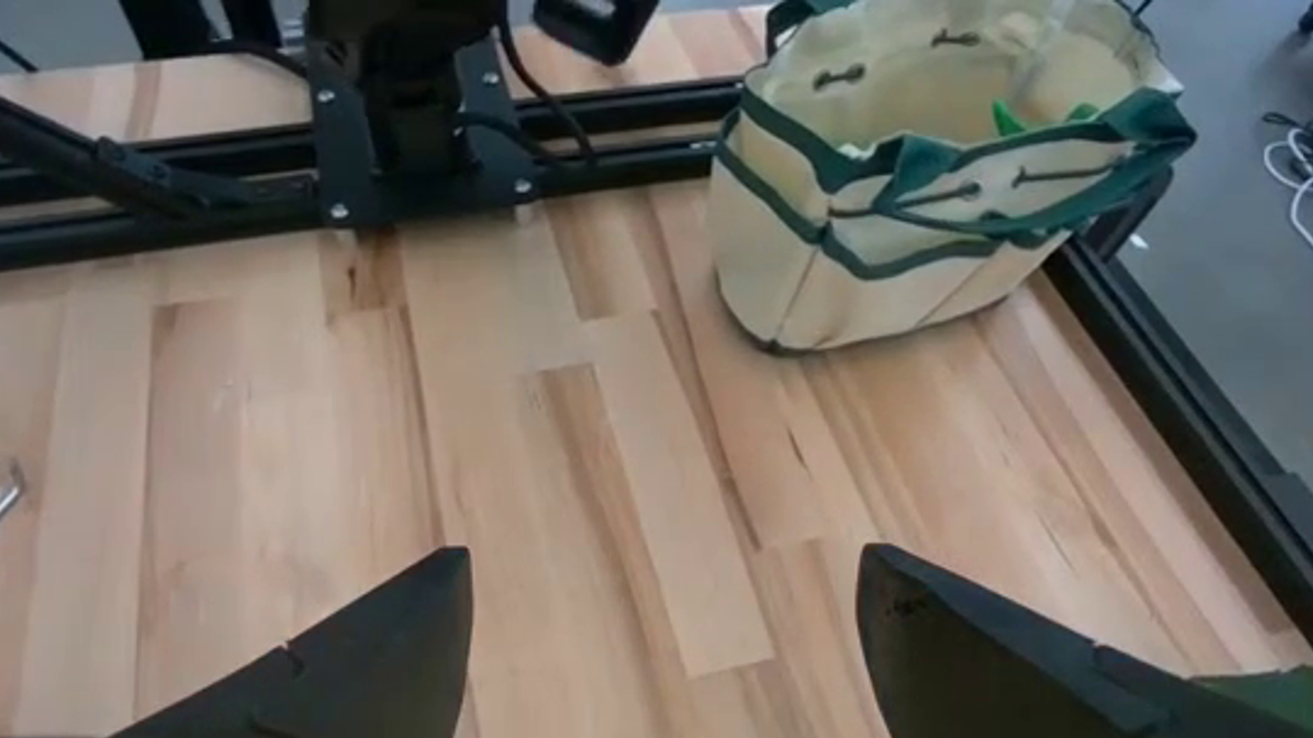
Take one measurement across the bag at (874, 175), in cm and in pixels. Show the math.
Physical span ≈ 19.2 cm
Edge pixels: (712, 175), (1153, 175)
Span in the image = 1153 - 712 = 441 px
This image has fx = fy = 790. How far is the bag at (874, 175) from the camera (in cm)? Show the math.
Depth = focal length * physical span / span in the image = 790 * 19.2 / 441 = 34.4 cm
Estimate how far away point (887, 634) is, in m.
0.097
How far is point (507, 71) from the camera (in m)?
0.557
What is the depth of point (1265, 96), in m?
2.085
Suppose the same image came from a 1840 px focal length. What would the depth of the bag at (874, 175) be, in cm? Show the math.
Depth = focal length * physical span / span in the image = 1840 * 19.2 / 441 = 80.1 cm
